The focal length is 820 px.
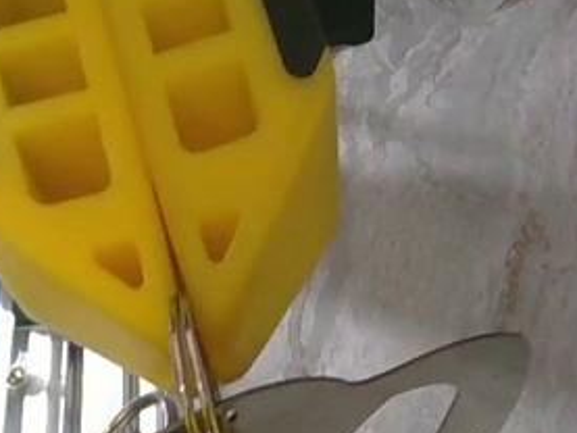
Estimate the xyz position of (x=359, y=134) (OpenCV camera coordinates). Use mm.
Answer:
(44, -52, 519)

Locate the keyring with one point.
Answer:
(188, 419)

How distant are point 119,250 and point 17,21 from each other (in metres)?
0.037

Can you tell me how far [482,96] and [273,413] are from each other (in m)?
0.460

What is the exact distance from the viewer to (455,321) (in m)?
0.445

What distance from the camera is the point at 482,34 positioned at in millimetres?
573

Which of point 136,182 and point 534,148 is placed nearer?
point 136,182

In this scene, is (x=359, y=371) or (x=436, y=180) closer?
(x=359, y=371)

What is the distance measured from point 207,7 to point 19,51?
2.4 centimetres

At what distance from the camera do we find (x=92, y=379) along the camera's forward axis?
16.49 inches

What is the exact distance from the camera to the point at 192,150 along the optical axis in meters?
0.104

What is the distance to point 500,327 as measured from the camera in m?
0.443

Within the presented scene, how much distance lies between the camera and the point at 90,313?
9.4 cm

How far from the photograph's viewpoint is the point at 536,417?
41.6 cm

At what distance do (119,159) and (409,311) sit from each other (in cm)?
36.7

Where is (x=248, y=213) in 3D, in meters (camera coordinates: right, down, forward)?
(-0.005, 0.000, 0.095)

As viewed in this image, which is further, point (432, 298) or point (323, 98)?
point (432, 298)

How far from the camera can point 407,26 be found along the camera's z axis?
57.7 centimetres
